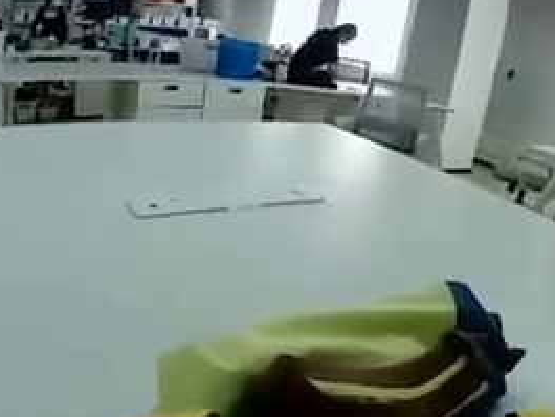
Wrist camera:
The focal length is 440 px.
[INFO] farther-by the spot at pixel x=478, y=174 vs the spot at pixel x=394, y=164: 343 centimeters
[INFO] depth reading for the spot at pixel x=250, y=55: 266 centimeters
[INFO] which farther the spot at pixel x=252, y=66 vs the spot at pixel x=141, y=99: The spot at pixel x=252, y=66
